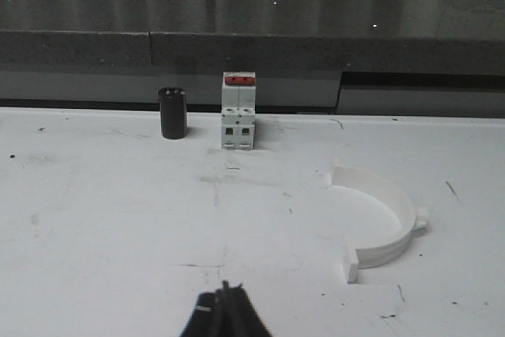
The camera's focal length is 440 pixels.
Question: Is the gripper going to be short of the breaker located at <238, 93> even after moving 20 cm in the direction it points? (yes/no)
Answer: Yes

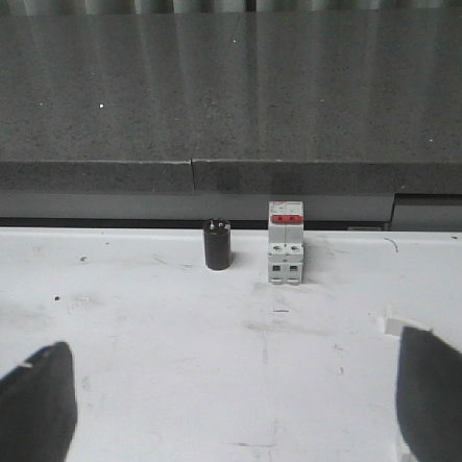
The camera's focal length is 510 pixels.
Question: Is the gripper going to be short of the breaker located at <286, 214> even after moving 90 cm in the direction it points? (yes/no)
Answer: No

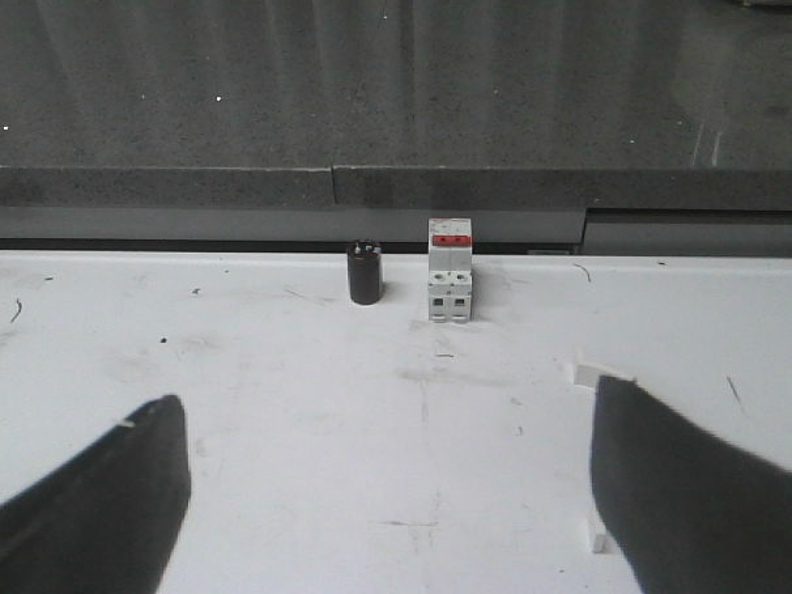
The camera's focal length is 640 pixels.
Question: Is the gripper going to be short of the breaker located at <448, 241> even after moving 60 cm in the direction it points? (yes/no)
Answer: No

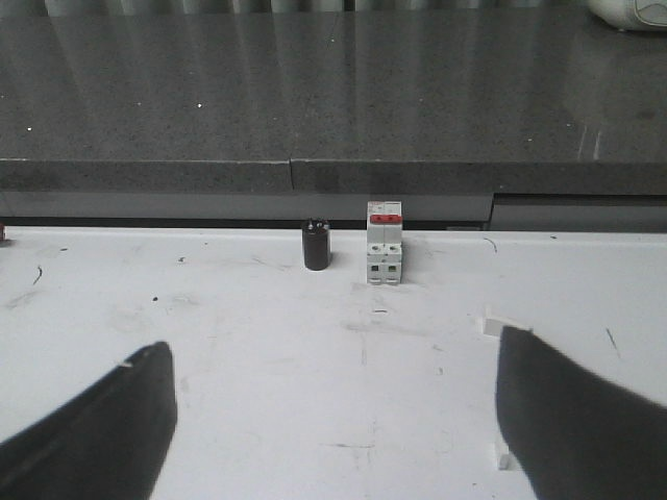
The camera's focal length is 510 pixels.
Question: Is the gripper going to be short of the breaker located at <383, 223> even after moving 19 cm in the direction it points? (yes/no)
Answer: Yes

